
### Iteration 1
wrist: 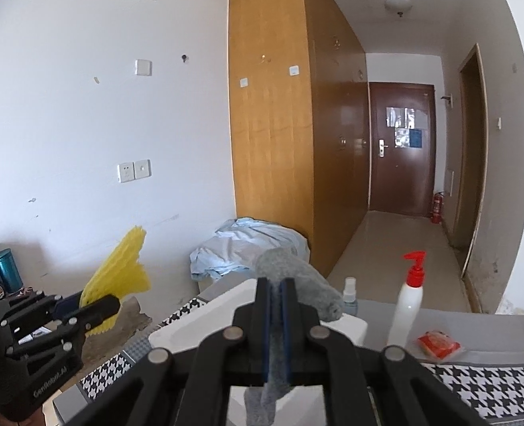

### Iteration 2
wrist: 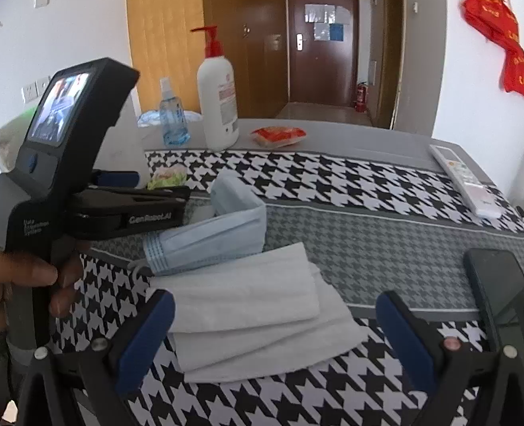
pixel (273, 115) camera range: 9.2 feet
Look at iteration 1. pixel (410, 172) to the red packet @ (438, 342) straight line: 11.5 feet
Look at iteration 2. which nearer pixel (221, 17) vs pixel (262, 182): pixel (262, 182)
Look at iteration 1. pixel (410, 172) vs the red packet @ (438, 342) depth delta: 9.3 feet
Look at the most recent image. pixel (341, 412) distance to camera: 0.3 feet
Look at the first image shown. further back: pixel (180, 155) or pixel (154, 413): pixel (180, 155)
